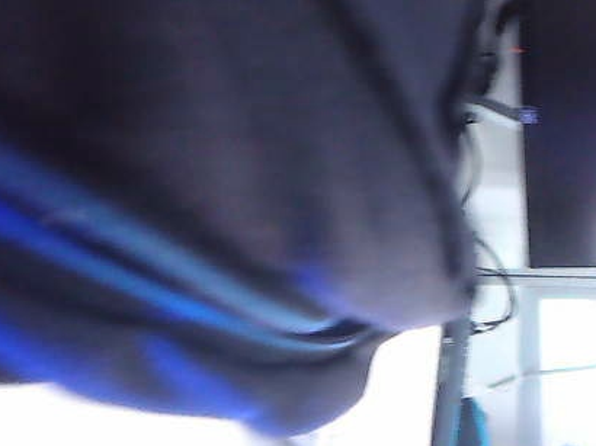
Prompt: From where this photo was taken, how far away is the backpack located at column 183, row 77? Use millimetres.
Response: 83 mm

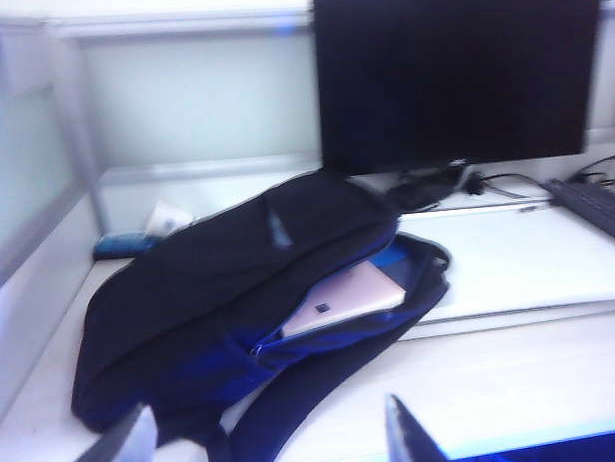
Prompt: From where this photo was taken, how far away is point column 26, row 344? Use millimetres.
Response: 587 mm

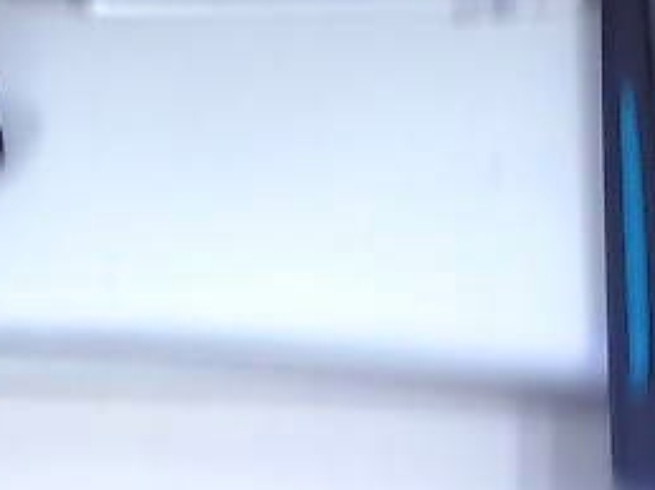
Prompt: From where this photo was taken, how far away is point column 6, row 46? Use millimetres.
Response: 675 mm

